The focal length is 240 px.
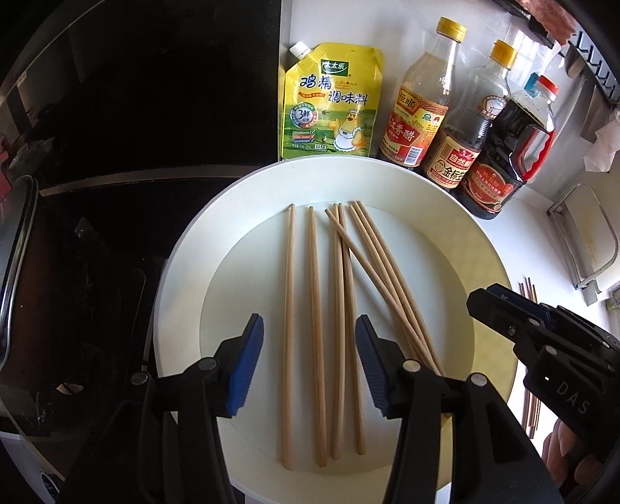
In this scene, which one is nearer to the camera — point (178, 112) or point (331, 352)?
point (331, 352)

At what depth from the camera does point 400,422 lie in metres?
0.153

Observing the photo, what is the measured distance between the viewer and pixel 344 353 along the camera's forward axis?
176mm

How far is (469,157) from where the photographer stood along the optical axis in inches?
9.46

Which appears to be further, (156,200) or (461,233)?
(156,200)

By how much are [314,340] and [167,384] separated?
4.98 inches

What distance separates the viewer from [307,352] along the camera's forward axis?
17.7cm

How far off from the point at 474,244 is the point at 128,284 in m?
0.364

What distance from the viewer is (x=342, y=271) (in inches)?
8.39

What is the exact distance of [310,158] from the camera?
19.9cm

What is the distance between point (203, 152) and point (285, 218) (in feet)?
0.507

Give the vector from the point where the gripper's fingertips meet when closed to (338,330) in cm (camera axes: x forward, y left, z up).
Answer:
(5.4, -2.4, -2.2)

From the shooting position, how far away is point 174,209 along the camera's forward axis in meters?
0.257

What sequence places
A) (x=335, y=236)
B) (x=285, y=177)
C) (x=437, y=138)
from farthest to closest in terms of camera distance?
1. (x=437, y=138)
2. (x=335, y=236)
3. (x=285, y=177)

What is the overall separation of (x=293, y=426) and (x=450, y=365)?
0.150 metres

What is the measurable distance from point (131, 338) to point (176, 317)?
99 mm

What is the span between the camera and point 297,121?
0.274 m

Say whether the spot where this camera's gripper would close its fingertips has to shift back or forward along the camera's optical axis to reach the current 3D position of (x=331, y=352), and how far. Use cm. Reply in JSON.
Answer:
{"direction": "forward", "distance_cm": 4.8}

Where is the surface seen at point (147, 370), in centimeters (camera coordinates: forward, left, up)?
(16.4, 15.0, -10.3)

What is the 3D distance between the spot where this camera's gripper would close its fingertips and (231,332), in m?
0.083

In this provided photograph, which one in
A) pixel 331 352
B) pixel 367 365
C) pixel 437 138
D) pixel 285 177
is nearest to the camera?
pixel 367 365

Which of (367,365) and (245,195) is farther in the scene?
(245,195)

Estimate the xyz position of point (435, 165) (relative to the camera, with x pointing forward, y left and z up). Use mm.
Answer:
(281, -177, 132)

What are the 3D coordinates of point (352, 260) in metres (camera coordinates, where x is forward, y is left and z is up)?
(0.219, -0.040, -0.001)

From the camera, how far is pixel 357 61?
21.7 cm

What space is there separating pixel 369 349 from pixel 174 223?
0.834ft

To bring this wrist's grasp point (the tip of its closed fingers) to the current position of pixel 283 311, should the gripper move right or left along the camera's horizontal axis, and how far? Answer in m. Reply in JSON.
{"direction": "left", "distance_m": 0.021}
